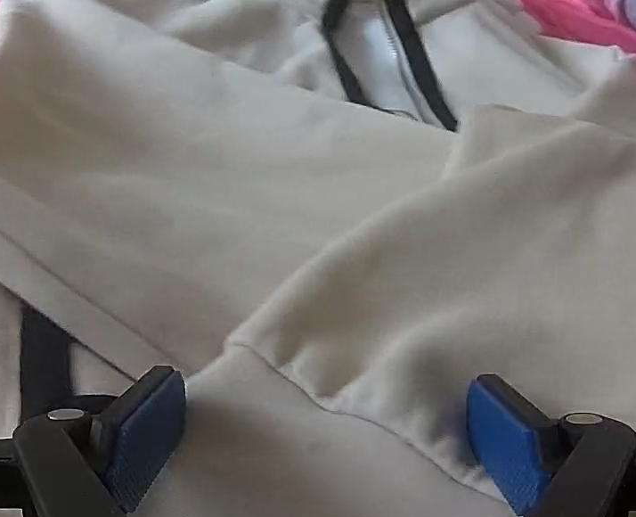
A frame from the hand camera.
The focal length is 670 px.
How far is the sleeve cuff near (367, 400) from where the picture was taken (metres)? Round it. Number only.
0.15
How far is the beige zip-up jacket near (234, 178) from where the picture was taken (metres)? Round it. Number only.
0.24
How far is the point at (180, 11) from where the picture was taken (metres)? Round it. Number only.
0.40
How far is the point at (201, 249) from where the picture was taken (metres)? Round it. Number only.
0.20
